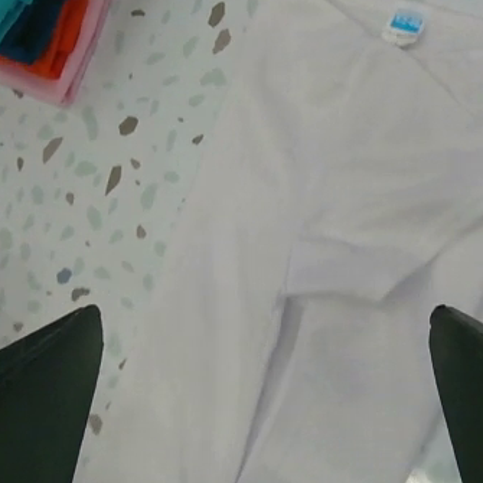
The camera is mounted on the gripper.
Q: Could you work out how far sideways the hand must move to line up with the fabric at (x=25, y=42)? Measure in inches. Digits only. Count right as positive.
A: -7.4
Q: How far forward until the jaws are level with the fabric at (x=25, y=42)? Measure in inches. Digits only.
A: 12.6
Q: Does the white cloth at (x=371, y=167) appear on the left or right relative to the tool tip?
A: right
Q: From this vantage point, how far off is the white cloth? Measure in inches. Digits only.
A: 15.1
